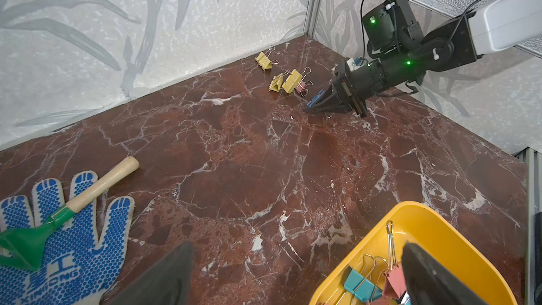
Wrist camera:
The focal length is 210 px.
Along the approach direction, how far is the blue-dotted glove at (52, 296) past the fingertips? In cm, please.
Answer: Close to 7 centimeters.
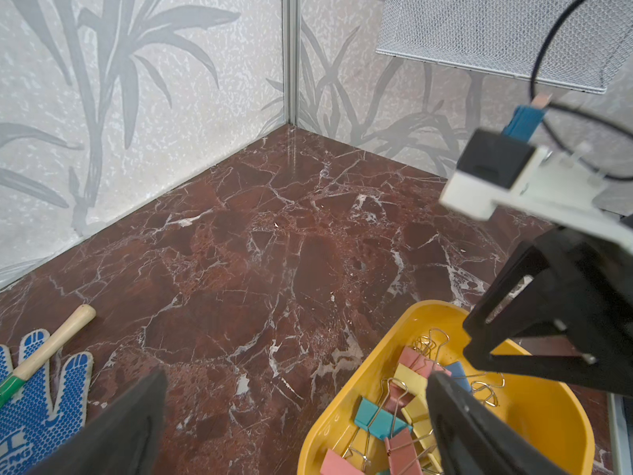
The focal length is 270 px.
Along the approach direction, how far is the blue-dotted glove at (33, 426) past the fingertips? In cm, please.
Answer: Close to 10 centimeters.
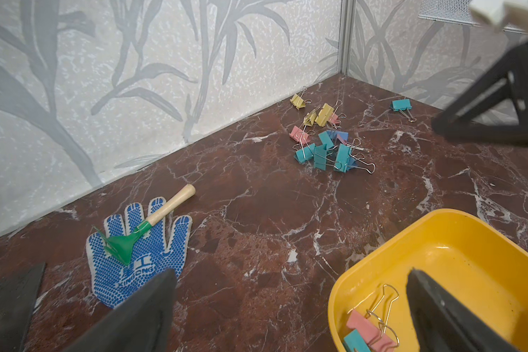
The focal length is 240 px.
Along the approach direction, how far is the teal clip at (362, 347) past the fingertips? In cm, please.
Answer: Close to 7 centimeters.
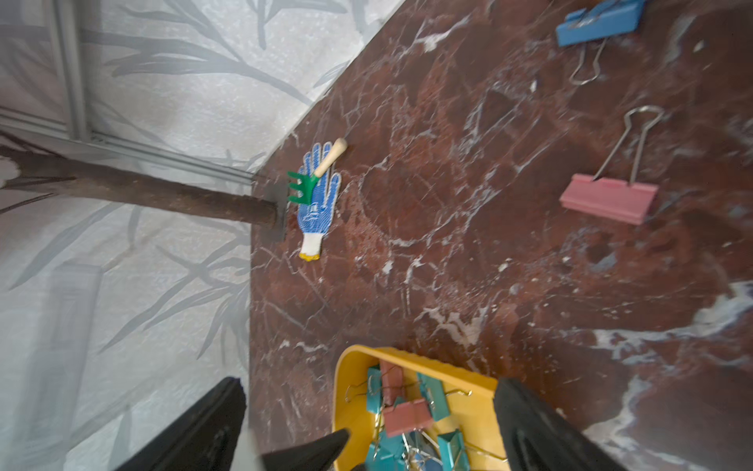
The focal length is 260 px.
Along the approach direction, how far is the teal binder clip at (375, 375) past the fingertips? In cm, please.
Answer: Close to 17 centimeters.
